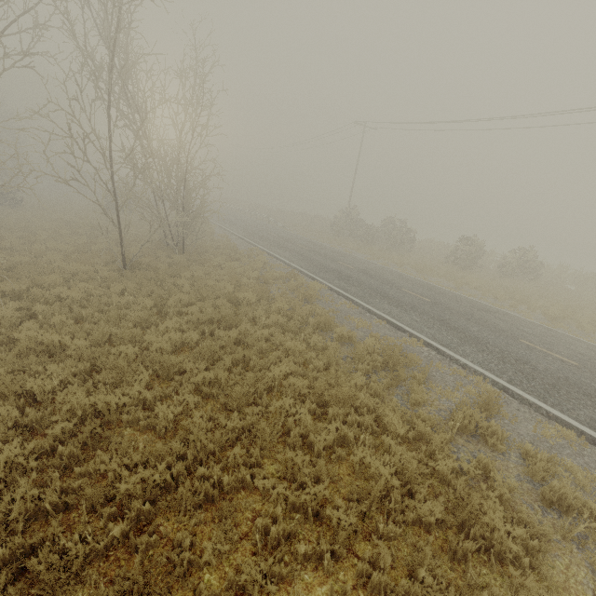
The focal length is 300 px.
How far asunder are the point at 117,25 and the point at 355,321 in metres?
13.8

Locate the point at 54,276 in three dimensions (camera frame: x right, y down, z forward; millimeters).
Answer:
(-9136, -821, 11180)

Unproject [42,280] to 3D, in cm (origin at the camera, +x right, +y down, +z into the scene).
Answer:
(-928, -63, 1081)

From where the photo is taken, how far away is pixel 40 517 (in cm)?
410

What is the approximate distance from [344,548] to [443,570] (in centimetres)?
128

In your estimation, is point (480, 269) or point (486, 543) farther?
point (480, 269)

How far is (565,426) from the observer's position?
7.05 meters

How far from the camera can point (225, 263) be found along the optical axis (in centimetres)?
1593

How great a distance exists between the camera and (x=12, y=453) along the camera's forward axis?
434 cm

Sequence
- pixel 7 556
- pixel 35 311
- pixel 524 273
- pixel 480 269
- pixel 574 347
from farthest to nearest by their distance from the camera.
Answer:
pixel 480 269 > pixel 524 273 > pixel 574 347 > pixel 35 311 > pixel 7 556

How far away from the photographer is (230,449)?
5609 millimetres

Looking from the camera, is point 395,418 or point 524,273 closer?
point 395,418

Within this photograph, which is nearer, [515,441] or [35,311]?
[515,441]

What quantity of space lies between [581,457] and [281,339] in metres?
7.42

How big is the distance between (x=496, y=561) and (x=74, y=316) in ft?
37.9

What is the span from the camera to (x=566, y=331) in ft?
44.8

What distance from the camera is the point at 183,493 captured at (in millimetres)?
4281

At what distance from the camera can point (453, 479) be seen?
5.20m

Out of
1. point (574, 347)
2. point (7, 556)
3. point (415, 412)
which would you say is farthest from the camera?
point (574, 347)

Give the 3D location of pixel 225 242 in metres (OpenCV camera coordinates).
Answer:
(-5.21, -4.00, 21.50)

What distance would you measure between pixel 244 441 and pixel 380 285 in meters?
12.6

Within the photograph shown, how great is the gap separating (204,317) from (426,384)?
6.84m

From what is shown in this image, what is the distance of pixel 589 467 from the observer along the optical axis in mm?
6023
